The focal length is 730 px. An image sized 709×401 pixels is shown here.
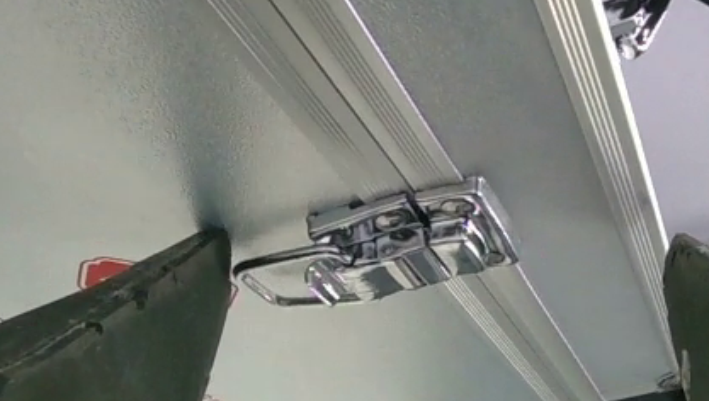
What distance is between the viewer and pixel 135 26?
107mm

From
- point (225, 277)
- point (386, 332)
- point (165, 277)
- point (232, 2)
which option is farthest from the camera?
point (386, 332)

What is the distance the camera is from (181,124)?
125 millimetres

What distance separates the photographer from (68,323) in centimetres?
9.9

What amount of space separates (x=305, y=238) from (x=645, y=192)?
6.9cm

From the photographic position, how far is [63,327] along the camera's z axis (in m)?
0.099

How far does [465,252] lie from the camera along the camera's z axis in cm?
13.8

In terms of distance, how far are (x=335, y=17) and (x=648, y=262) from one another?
0.101 m

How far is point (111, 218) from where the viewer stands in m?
0.149

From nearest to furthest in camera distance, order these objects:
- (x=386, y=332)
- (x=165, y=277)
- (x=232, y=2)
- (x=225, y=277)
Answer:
(x=232, y=2)
(x=165, y=277)
(x=225, y=277)
(x=386, y=332)

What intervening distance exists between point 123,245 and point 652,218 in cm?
11.0

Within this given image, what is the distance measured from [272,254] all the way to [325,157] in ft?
0.109

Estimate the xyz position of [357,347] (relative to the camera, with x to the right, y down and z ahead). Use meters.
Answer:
(0.002, 0.038, 0.197)

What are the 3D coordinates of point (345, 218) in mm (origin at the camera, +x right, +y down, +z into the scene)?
(-1, 3, 140)

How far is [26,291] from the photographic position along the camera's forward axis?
17.5 centimetres

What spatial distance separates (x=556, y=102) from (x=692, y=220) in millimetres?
755

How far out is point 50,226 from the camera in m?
0.153

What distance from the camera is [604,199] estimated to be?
14.1 centimetres

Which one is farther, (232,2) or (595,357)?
(595,357)

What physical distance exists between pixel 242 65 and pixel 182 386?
0.056m

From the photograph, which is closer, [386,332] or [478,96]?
[478,96]

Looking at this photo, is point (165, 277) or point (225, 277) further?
point (225, 277)

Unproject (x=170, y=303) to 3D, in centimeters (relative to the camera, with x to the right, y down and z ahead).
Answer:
(-2.9, 1.6, 12.4)
